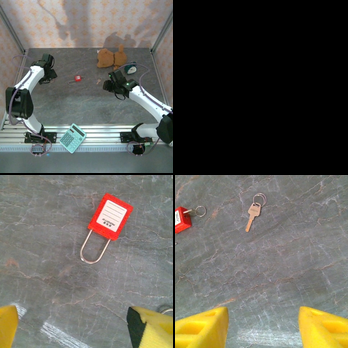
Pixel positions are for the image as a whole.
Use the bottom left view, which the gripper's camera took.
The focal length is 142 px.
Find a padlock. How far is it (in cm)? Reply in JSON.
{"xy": [111, 216], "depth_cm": 17.0}
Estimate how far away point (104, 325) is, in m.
0.203
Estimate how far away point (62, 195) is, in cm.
18.8
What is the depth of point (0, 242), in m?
0.194
